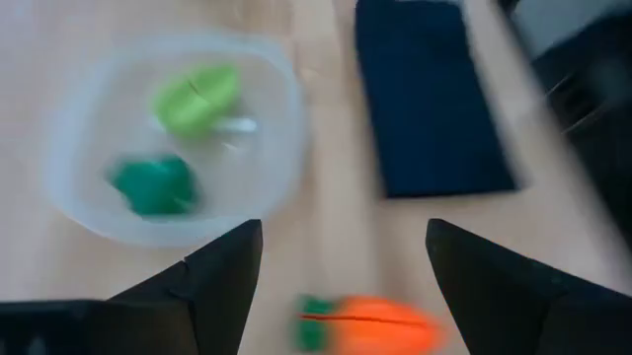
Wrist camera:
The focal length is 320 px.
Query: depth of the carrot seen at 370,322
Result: 0.185 metres
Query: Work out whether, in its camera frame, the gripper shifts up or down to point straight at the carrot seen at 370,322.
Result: down
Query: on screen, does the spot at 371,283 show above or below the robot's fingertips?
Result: below
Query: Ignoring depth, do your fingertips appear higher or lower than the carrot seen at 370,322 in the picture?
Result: higher
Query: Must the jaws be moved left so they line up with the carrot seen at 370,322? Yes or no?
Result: no
